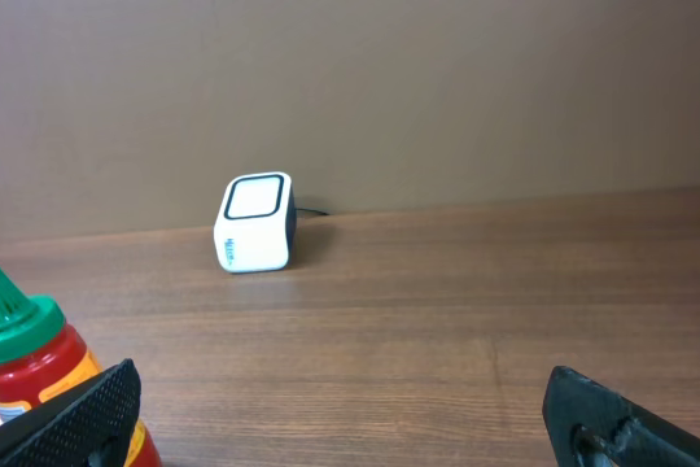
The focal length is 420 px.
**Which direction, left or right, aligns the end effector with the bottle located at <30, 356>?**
left

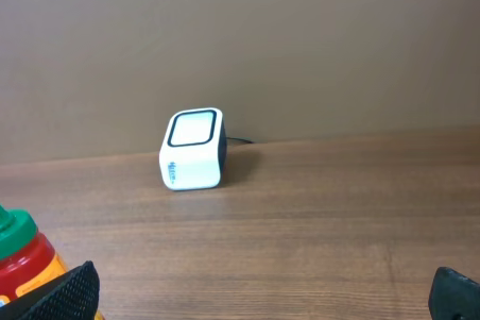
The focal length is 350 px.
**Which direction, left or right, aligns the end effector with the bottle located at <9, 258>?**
left

